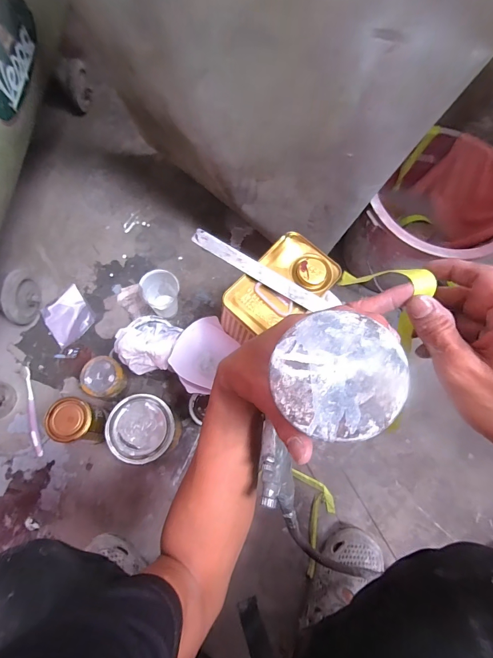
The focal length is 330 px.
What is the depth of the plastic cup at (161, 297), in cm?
68.4
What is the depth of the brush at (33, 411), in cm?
65.9
